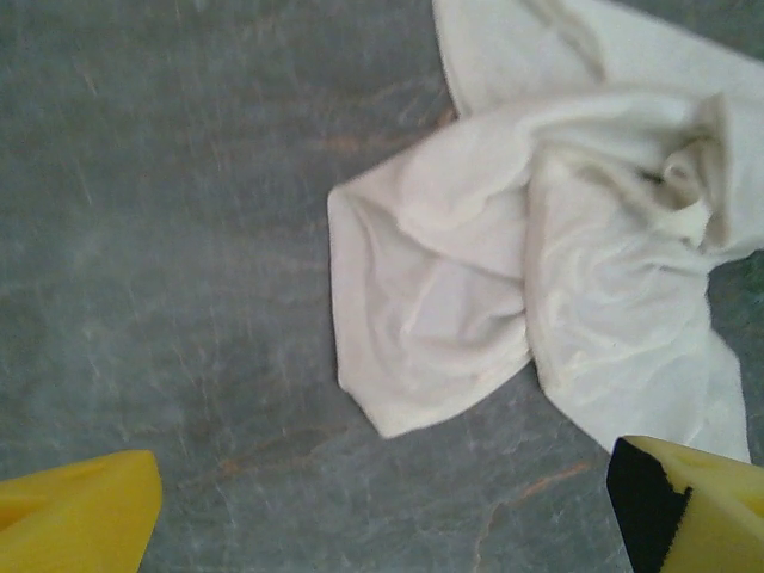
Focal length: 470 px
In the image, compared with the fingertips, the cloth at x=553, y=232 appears higher.
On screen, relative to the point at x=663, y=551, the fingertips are higher.
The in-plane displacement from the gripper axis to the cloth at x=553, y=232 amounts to 11cm right and 3cm down.
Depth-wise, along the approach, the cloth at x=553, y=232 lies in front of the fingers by 23cm.
